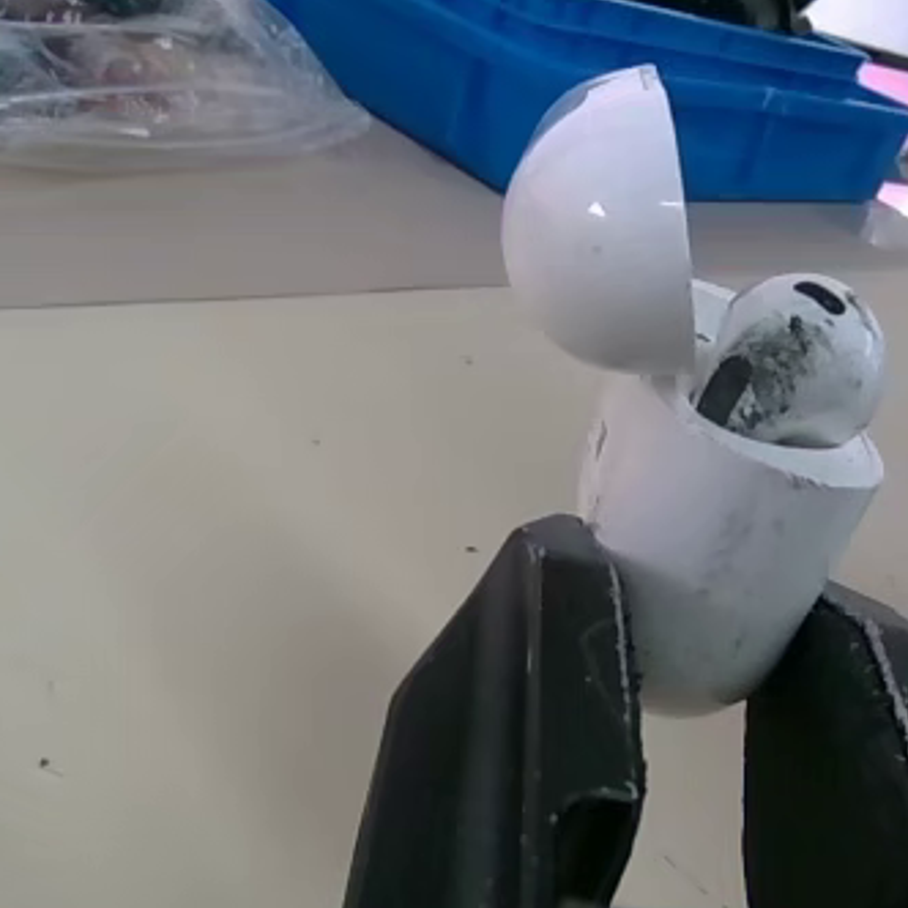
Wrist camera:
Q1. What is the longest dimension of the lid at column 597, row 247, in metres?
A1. Roughly 0.020m

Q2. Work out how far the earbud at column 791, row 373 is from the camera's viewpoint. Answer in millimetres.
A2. Roughly 76mm

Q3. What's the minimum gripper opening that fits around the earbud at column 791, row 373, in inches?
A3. Roughly 0.5in

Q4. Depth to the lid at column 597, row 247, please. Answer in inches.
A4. Roughly 2.8in

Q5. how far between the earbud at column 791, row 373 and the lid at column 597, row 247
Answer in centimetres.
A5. Roughly 1.7cm

